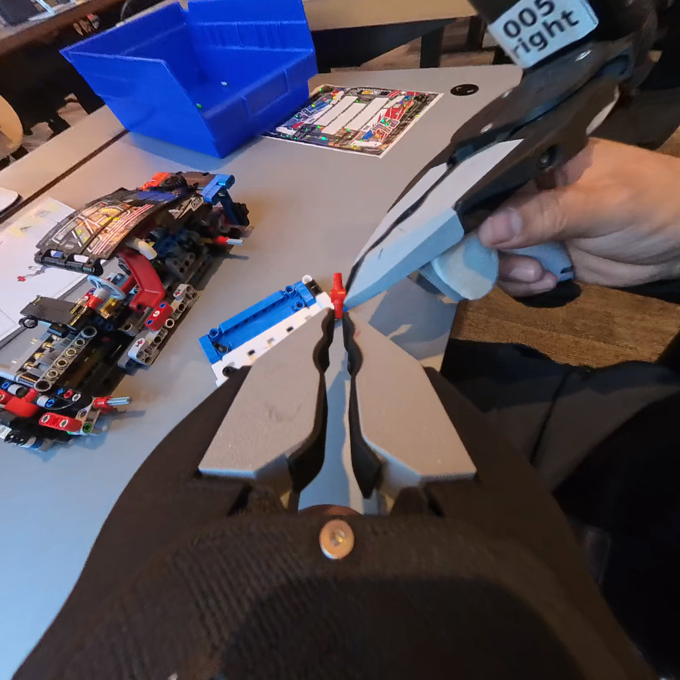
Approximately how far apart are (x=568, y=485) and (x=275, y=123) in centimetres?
51.5

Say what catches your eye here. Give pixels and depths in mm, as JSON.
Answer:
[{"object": "grey table", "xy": [294, 206], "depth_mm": 299}, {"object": "blue bin", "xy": [195, 73], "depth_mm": 522}, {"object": "half-built car", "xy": [110, 294], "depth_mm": 198}, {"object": "sticker sheet", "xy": [357, 117], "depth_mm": 380}, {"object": "small red pin", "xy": [338, 294], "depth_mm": 150}]

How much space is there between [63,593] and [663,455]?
0.321 meters

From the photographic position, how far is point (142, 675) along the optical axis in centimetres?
3.7

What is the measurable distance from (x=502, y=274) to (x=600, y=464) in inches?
5.23

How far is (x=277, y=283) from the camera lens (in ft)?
0.802

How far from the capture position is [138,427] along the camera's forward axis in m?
0.193

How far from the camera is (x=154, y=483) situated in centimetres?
6.2

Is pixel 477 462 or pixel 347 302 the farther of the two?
pixel 347 302

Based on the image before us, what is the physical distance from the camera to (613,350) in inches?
33.60

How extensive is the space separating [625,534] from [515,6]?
0.257m

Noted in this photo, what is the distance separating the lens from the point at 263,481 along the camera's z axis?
0.064 meters

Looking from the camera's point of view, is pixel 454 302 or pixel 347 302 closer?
pixel 347 302

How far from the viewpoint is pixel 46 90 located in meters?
1.383

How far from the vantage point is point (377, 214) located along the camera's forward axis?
0.271m

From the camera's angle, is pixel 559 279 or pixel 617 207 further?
pixel 559 279

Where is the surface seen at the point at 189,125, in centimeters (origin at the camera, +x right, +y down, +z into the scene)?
(-18.5, -26.5, 35.2)

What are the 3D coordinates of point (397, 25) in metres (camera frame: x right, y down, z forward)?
(0.085, -0.463, 0.420)
